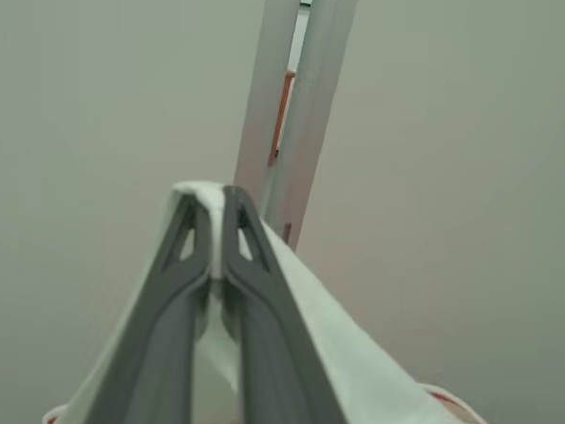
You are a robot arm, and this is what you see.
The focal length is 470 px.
viewer distance to the pale metal post at (313, 39): 16.0 inches
Euclidean distance the surface at (18, 91) to the pale metal post at (313, 39): 10.1 inches
the surface at (292, 164) / the surface at (304, 220) distance: 2.3 inches
estimated depth of the surface at (537, 415): 26.9 inches
the surface at (18, 91) distance to camera: 13.6 inches
nearer item, the surface at (383, 294) vs the surface at (267, 317): the surface at (267, 317)
direct distance the surface at (393, 225)–the surface at (267, 317): 17.6 inches
viewer distance to the surface at (292, 164): 17.6 inches
